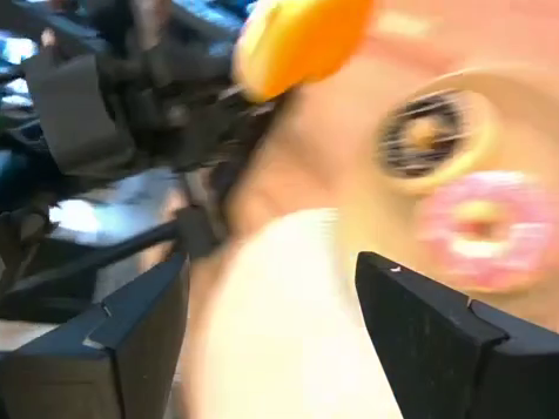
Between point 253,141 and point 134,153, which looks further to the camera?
point 253,141

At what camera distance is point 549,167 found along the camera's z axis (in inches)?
10.65

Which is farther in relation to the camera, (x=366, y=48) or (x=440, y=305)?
(x=366, y=48)

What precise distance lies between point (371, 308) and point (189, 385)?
0.510 meters

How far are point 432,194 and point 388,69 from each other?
0.171 metres

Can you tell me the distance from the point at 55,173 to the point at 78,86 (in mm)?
71

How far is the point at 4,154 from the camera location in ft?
0.647

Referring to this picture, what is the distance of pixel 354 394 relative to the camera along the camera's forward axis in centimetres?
33.9

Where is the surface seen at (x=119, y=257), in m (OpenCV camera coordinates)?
(-0.234, 0.070, 0.538)

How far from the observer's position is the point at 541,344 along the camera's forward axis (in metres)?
0.063

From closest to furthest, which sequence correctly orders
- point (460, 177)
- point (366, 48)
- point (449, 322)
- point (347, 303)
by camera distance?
point (449, 322) < point (460, 177) < point (347, 303) < point (366, 48)

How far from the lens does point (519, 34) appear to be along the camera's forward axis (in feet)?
1.026

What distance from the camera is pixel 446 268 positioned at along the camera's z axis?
0.279 m

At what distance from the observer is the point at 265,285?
46.2 cm

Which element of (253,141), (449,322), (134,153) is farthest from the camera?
(253,141)

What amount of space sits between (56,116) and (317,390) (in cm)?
32.6

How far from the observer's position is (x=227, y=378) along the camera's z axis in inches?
18.65

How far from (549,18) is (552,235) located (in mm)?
173

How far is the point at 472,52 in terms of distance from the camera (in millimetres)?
338

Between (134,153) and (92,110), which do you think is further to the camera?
(134,153)

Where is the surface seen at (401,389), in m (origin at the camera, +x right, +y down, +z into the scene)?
(0.027, 0.040, 0.088)

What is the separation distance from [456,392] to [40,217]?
0.205 metres

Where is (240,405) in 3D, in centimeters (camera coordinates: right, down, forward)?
(-4.7, 22.9, 44.3)
